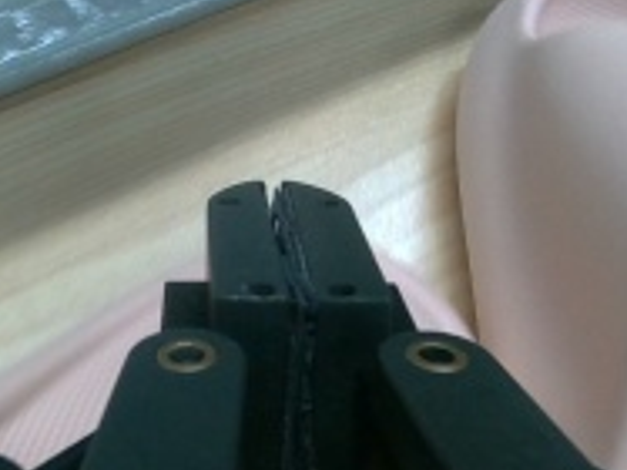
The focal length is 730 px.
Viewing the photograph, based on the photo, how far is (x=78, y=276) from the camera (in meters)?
0.18

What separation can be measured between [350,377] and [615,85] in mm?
114

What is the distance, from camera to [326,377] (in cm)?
8.4

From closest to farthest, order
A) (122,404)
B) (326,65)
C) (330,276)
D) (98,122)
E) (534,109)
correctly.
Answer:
(122,404) < (330,276) < (534,109) < (98,122) < (326,65)

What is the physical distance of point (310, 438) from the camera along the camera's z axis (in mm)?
84

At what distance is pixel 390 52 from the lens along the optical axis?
236mm

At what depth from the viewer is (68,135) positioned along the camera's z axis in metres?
0.20

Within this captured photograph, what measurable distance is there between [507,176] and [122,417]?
0.456 ft

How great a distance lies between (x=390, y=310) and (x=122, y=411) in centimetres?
3.3

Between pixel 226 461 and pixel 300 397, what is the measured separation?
25 millimetres

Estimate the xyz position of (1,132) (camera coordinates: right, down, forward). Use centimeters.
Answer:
(-8.7, -2.9, 19.5)

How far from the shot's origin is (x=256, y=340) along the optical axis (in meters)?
0.08

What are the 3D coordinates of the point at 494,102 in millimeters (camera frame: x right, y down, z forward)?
(46, -34, 198)

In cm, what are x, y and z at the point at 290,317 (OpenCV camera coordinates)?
(-0.3, 0.9, 8.3)

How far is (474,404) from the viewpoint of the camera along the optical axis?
71 mm

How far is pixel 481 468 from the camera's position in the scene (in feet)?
0.20

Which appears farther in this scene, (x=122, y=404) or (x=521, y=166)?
(x=521, y=166)

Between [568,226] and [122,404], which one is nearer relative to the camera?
[122,404]

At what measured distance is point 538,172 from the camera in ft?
0.57

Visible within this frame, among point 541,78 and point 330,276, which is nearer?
point 330,276

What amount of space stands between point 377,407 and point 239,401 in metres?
0.02

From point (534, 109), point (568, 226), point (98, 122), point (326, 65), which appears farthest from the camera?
point (326, 65)

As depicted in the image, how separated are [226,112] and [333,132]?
0.105 ft
